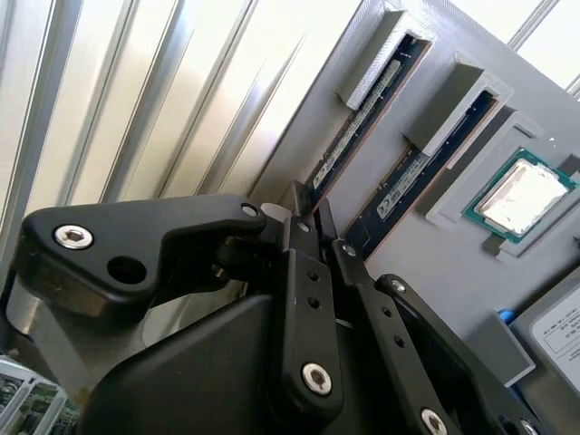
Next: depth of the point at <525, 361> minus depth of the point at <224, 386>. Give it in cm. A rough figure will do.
12
